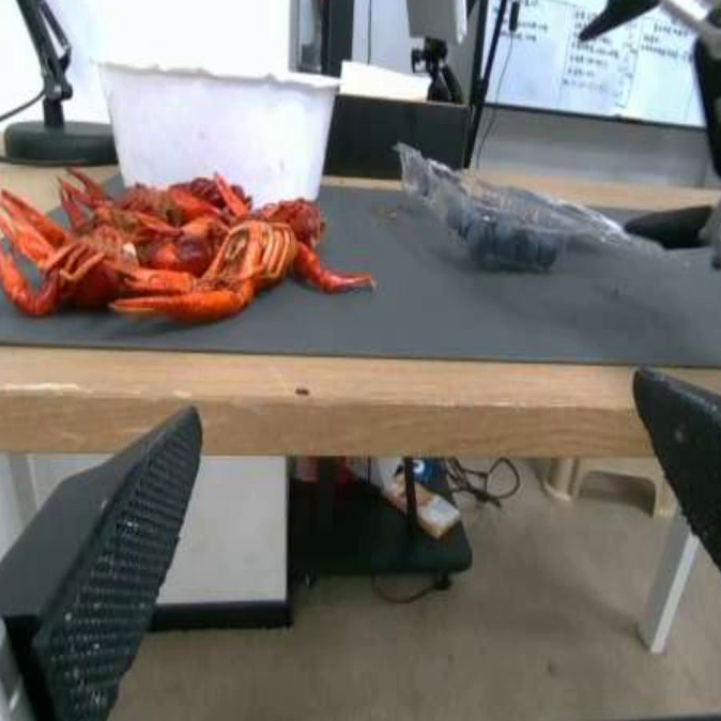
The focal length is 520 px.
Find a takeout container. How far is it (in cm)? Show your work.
Location: (184, 123)
Edges: (114, 128), (326, 141)
Size in the image = √((326 − 114)² + (141 − 128)²) = 212 px
True size ≈ 18.6 cm
Depth = focal length × true size / size in the image = 520 × 18.6 / 212 = 45.6 cm
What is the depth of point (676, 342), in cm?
29.9
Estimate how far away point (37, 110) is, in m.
0.780
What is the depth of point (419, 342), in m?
0.272
